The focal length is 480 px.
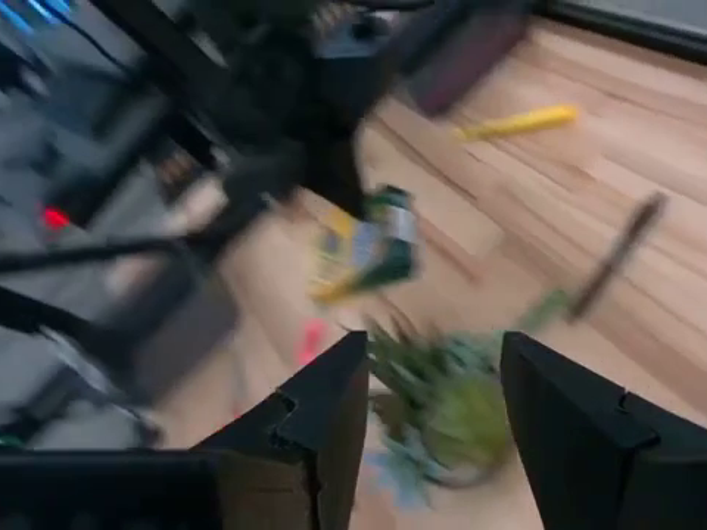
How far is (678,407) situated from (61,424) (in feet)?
2.537

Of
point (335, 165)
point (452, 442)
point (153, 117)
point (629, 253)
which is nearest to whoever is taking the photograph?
point (452, 442)

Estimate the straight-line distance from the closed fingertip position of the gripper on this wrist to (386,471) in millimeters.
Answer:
257

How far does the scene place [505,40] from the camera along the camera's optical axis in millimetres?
578

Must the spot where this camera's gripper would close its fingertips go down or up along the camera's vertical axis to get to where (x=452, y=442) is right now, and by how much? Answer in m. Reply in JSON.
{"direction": "down", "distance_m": 0.105}

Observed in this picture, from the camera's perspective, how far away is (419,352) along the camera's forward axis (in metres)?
0.362

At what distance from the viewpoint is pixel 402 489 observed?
326mm

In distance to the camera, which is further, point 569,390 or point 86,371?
point 86,371

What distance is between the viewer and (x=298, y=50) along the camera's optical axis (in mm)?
319

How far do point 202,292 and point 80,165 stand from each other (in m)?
0.487

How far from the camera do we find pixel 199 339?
0.638 metres

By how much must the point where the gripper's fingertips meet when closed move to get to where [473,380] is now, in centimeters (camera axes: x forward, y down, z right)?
(24.1, 6.7, 7.0)

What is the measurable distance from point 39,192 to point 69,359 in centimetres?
53.3

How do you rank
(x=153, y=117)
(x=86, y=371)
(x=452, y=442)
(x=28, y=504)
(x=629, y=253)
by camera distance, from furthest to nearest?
(x=153, y=117), (x=86, y=371), (x=629, y=253), (x=452, y=442), (x=28, y=504)

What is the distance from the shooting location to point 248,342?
598 mm

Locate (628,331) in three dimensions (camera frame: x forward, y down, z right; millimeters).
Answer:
(372, 55, 225)

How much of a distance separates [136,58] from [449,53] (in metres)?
0.592

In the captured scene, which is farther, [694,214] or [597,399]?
[694,214]

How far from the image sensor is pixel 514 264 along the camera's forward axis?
455mm

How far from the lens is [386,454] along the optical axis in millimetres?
335

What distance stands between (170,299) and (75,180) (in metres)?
0.375

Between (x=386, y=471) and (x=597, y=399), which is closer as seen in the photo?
(x=597, y=399)

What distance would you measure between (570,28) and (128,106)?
822 mm

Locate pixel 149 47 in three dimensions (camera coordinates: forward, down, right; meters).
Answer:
(0.538, -0.236, -0.220)

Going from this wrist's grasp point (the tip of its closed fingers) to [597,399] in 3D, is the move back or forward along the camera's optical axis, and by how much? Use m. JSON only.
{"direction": "back", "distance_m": 0.038}

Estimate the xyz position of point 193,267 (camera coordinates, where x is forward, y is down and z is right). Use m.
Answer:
(0.612, 0.003, -0.196)

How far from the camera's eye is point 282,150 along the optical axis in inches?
11.79
